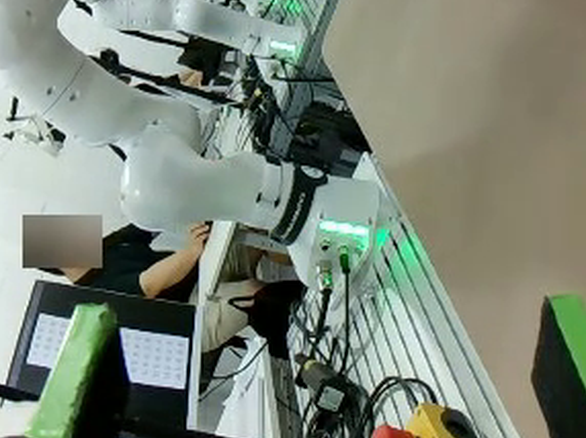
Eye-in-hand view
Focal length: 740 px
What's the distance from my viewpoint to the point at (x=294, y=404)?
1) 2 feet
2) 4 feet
2

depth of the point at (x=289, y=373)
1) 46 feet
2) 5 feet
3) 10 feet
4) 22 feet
2

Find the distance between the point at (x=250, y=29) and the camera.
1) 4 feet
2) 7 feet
2

